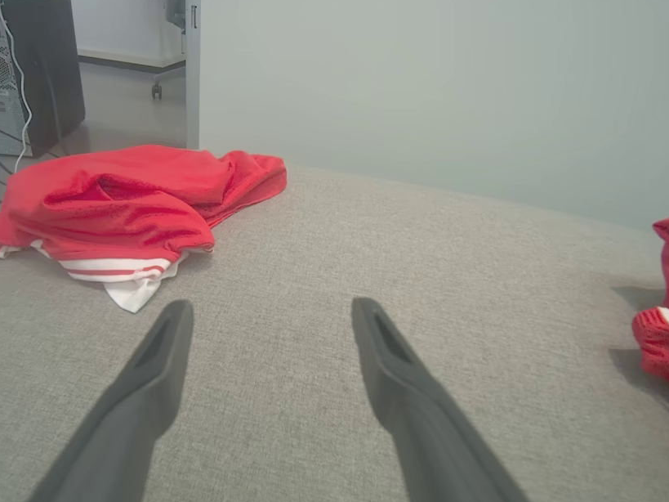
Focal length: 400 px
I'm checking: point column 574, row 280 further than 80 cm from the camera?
no
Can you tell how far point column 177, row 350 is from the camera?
8.6 cm
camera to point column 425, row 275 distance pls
32.2 cm
